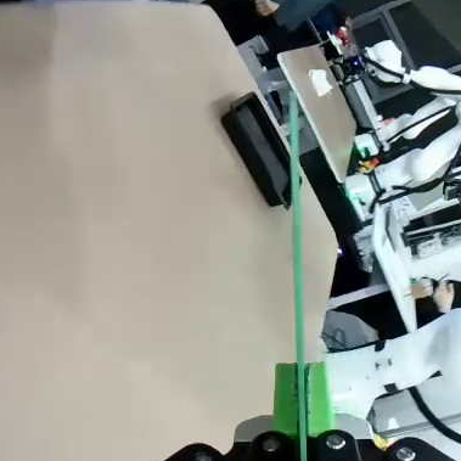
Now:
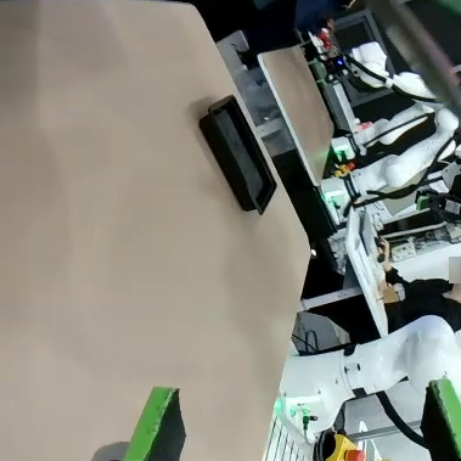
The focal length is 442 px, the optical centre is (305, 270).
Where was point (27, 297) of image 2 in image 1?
[50, 296]
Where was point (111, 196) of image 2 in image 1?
[134, 194]
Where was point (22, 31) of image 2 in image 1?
[37, 32]
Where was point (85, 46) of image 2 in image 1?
[102, 46]
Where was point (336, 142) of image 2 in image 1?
[359, 139]
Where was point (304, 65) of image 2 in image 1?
[324, 64]
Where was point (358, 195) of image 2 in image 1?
[383, 191]
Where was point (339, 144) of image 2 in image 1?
[363, 140]
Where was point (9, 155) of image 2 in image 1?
[28, 154]
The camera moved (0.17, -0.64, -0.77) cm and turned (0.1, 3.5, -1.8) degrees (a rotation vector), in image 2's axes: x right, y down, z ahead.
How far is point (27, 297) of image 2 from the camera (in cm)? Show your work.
Same point in image 1: (50, 296)
Lens distortion: too large to triangulate
Depth ≈ 28.1 cm
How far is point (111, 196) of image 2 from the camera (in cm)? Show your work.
Same point in image 1: (134, 194)
Lens distortion: too large to triangulate
Depth ≈ 40.6 cm
